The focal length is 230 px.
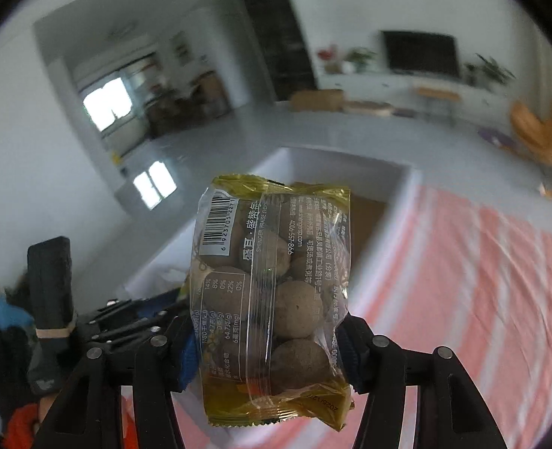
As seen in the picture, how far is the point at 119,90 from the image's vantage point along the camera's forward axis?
9.732 ft

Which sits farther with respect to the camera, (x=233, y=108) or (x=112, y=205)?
(x=233, y=108)

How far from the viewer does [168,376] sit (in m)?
0.063

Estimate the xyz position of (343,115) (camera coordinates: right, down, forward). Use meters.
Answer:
(0.778, -1.251, 2.354)

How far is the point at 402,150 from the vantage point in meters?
1.573

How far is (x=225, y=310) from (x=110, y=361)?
0.055 meters

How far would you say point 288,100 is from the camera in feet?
9.962

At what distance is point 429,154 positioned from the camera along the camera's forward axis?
1453 mm

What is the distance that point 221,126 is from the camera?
3.218 metres

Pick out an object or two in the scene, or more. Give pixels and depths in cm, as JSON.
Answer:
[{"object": "box", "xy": [345, 167], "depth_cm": 44.9}]

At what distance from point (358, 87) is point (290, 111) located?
1.005 m

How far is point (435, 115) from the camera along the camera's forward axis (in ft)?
5.900

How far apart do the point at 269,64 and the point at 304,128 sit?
56.58 inches

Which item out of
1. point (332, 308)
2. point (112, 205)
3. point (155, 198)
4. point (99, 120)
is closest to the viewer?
point (332, 308)

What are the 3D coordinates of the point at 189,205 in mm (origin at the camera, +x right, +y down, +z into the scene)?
(-703, -163, 1792)

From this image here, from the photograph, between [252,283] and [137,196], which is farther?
[137,196]

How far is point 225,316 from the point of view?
9.3 centimetres

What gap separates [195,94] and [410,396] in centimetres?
429.9
